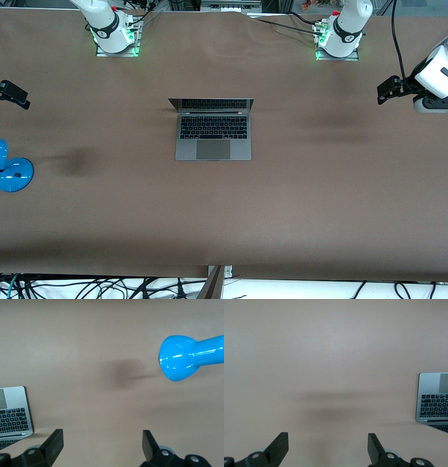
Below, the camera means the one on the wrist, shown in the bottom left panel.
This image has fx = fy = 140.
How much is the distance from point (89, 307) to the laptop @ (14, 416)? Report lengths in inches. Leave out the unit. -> 21.5
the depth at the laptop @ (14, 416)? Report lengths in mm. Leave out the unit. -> 565
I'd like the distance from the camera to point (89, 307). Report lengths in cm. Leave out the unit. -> 52.8
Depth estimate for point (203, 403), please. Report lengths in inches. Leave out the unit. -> 23.2
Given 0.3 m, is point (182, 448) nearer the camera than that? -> no
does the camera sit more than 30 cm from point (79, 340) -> yes
